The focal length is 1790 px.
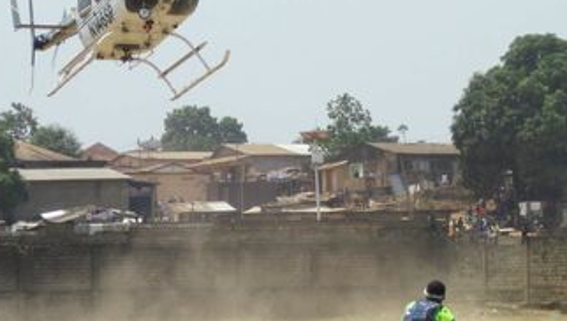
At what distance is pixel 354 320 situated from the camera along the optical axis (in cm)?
7473

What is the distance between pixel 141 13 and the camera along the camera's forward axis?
41.3 m

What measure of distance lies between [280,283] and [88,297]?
8.59 metres

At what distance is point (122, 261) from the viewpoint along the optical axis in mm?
72241

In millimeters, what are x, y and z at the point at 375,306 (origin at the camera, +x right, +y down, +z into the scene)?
(3938, 6192, 76501)

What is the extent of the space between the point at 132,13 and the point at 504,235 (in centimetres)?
4110

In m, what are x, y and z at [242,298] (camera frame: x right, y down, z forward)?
(-1.72, 5.75, 74.49)

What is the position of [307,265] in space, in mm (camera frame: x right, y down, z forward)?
(1006, 4440, 75990)

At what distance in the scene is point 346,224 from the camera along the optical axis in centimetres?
7728

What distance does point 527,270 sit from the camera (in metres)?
75.2

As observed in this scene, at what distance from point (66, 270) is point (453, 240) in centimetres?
1795

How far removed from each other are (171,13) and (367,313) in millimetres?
36300

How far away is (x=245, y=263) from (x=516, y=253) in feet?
37.6

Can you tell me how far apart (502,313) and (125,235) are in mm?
15630

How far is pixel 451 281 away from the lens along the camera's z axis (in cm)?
7796

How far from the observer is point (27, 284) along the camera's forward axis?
70590 millimetres

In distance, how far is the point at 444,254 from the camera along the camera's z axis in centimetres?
7876

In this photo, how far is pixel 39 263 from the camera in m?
71.0
